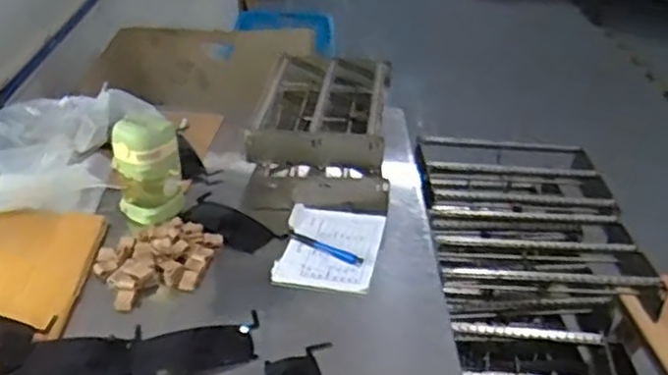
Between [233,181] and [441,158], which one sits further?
[441,158]

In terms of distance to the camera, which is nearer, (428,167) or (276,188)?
(276,188)

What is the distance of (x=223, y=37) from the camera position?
231.4 cm

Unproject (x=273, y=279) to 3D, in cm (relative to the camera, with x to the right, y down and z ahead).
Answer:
(-7.9, 12.0, 91.6)

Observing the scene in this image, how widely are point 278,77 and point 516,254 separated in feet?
1.794

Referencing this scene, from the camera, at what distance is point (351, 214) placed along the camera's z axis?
1.048 m

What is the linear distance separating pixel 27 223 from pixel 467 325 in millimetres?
628

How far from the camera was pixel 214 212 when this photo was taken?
1085 mm

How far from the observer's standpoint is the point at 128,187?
103.5 cm

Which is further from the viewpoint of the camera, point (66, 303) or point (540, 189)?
point (540, 189)

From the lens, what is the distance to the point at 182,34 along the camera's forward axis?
2.232 m

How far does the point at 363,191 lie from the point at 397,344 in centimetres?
29.1

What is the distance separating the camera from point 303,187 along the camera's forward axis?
1069 mm

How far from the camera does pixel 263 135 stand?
1.044 meters

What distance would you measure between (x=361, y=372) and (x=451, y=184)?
23.86 inches

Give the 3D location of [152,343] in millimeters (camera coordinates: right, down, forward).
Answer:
(-221, 190, 849)

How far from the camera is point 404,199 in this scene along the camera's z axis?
1.117 metres

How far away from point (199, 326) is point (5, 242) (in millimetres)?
311

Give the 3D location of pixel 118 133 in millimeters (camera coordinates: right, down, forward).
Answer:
(-302, -76, 976)

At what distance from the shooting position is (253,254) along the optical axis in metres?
0.983

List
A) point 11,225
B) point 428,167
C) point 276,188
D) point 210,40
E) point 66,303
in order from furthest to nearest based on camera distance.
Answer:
point 210,40, point 428,167, point 276,188, point 11,225, point 66,303

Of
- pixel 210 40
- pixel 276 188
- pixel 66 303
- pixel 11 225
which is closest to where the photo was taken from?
pixel 66 303

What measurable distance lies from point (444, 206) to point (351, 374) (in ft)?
1.463
